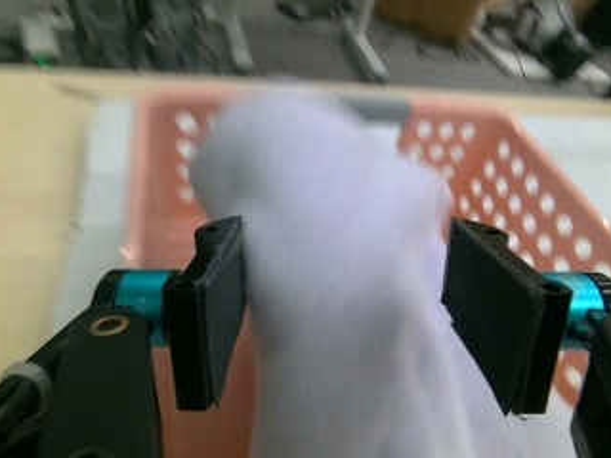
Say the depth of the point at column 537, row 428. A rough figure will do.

That's 8in.

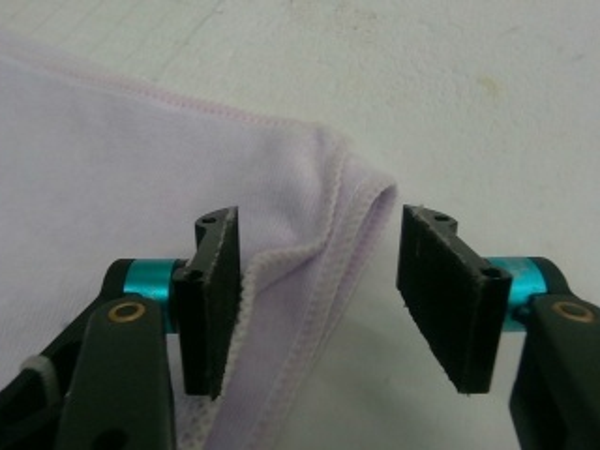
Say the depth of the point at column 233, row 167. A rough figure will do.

That's 5in.

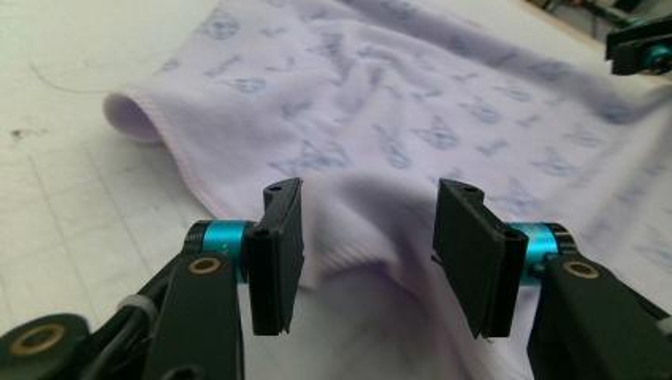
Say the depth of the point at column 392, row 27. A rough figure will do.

That's 11in.

